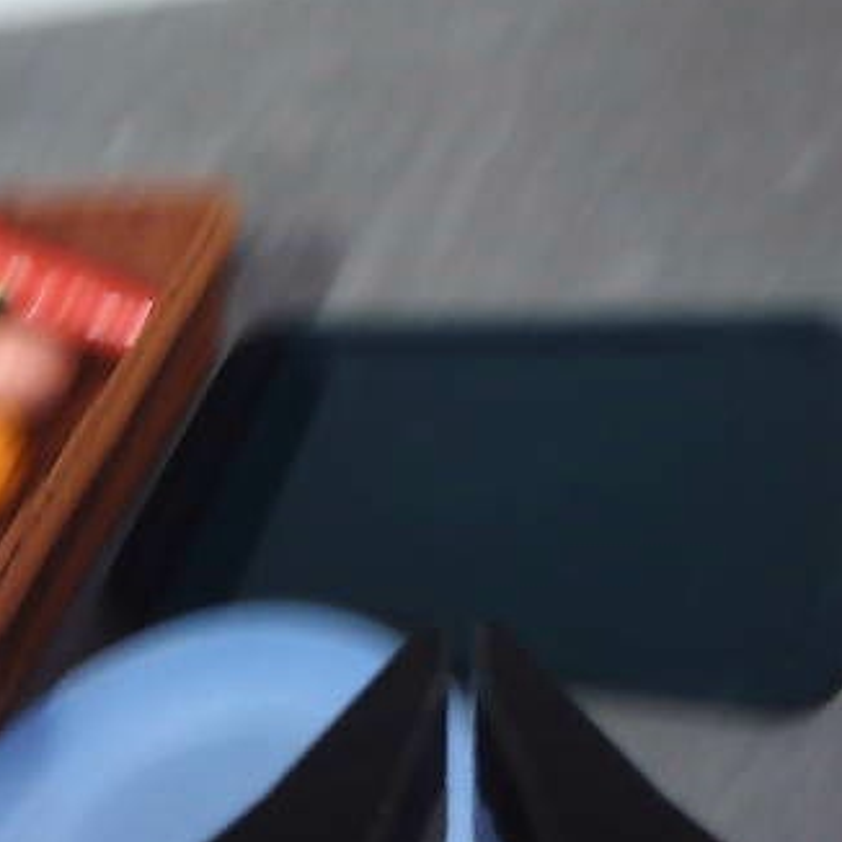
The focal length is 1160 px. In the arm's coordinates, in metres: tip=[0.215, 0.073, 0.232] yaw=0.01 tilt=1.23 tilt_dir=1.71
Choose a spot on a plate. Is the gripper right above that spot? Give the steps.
Plate: at (127, 820)
Going straight down, the gripper lands: below the picture
Gap right in the picture: about -0.185 m
Gap up in the picture: about 0.111 m
Picture right, in the arm's axes = (cos(yaw), sin(yaw)) = (cos(0.01), sin(0.01)) = (1.000, 0.010)
Picture up, in the arm's axes = (-sin(yaw), cos(yaw)) = (-0.010, 1.000)
Move = gap right * picture right + gap up * picture up = -0.185 * (1.000, 0.010) + 0.111 * (-0.010, 1.000) = (-0.186, 0.109) m
Goal = tip + move = (0.215, 0.073) + (-0.186, 0.109) = (0.029, 0.182) m
Length of the move = sqrt((-0.186)^2 + 0.109^2) = 0.216 m
Lined up (within 0.02 m)? 0.216 >= 0.02, so no
